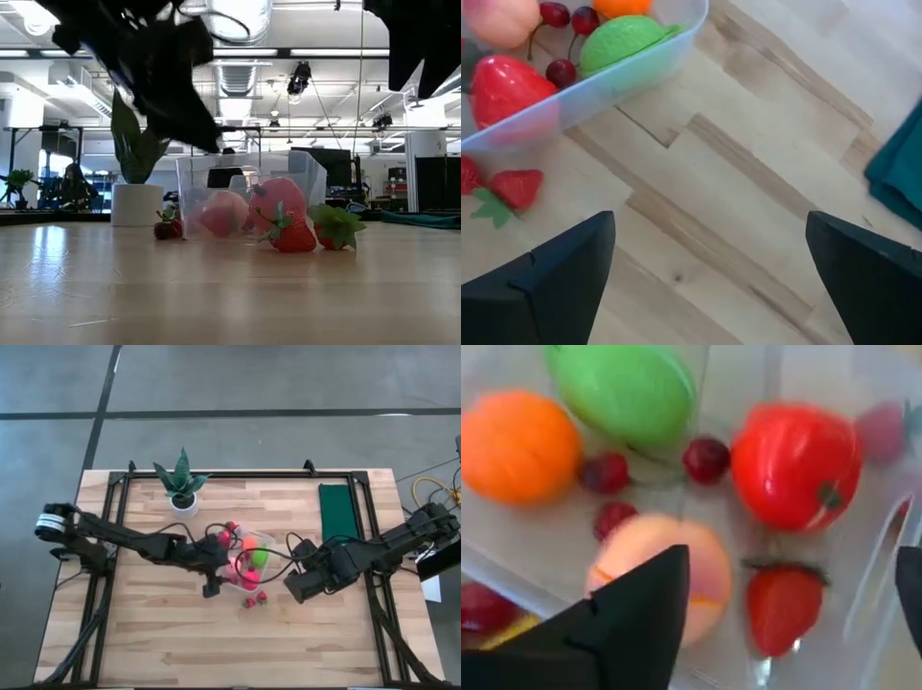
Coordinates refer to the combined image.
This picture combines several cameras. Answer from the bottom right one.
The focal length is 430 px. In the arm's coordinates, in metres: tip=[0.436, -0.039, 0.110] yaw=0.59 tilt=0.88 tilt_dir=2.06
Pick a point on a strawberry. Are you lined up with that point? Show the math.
Strawberry: pixel (779, 606)
Spot straight below the gripper: (762, 624)
Gap right in the image ≈ 0.007 m
Gap up in the image ≈ 0.006 m
Image right, in the arm's axes = (cos(yaw), sin(yaw)) = (cos(0.59), sin(0.59)) = (0.831, 0.556)
Image up, in the arm's axes = (-sin(yaw), cos(yaw)) = (-0.556, 0.831)
Move = gap right × image right + gap up × image up = 0.007 × (0.831, 0.556) + 0.006 × (-0.556, 0.831) = (0.002, 0.009) m
New position = tip + move = (0.436, -0.039) + (0.002, 0.009) = (0.438, -0.030) m
Length of the move = √(0.002² + 0.009²) = 0.009 m
Lined up (within 0.02 m)? 0.009 < 0.02, so yes
